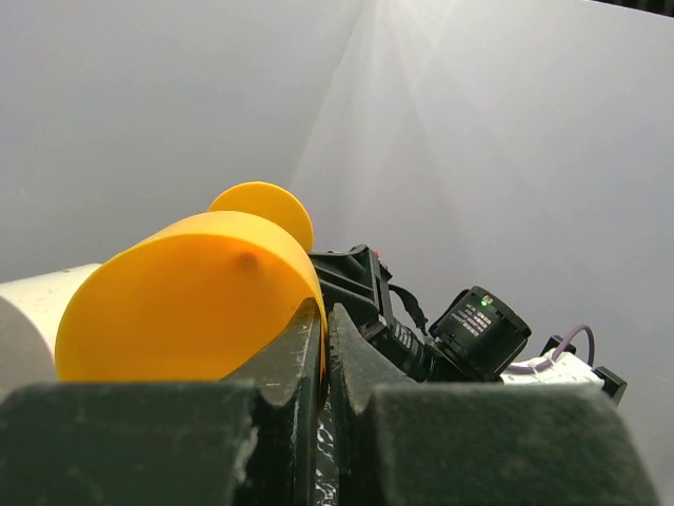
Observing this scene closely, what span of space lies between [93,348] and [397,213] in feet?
2.766

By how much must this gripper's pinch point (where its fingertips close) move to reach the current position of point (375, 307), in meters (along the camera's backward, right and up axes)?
(-0.108, 0.030, -0.013)

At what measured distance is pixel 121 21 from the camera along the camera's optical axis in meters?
0.666

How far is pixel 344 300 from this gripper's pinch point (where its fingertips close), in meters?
0.102

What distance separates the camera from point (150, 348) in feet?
0.480

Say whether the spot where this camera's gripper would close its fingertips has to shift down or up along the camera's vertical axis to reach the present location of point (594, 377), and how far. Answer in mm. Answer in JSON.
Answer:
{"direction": "down", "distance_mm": 116}

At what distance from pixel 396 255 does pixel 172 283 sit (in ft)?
2.700

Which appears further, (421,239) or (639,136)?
(421,239)

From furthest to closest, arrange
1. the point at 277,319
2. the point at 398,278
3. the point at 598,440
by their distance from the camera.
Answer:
the point at 398,278 > the point at 277,319 > the point at 598,440

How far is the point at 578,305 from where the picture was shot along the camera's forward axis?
0.743m

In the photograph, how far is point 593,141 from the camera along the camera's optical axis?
2.312ft

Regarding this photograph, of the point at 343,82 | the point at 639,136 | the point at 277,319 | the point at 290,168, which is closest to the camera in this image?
the point at 277,319

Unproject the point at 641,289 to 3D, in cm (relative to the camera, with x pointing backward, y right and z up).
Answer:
(-69.0, 53.0, -5.7)

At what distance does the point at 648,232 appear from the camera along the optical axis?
0.679 m

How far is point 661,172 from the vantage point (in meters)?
0.659

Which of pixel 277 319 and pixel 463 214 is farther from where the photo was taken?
pixel 463 214

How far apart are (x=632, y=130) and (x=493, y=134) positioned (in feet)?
0.731

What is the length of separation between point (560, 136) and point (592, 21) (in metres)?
0.190

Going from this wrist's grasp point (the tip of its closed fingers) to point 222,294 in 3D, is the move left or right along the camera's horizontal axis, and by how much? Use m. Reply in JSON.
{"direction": "left", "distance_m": 0.038}

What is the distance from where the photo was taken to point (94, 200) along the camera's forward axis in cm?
77.2

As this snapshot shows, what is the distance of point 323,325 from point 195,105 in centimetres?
82.2

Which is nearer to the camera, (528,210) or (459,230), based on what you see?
(528,210)

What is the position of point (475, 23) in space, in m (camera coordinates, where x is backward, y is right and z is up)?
(-0.810, 0.290, 0.461)

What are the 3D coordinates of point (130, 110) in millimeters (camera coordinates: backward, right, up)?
(-742, -362, 265)

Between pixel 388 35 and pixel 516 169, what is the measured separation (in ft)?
1.434

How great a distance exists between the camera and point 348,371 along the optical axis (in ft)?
0.270

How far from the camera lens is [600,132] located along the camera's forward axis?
69.7 centimetres
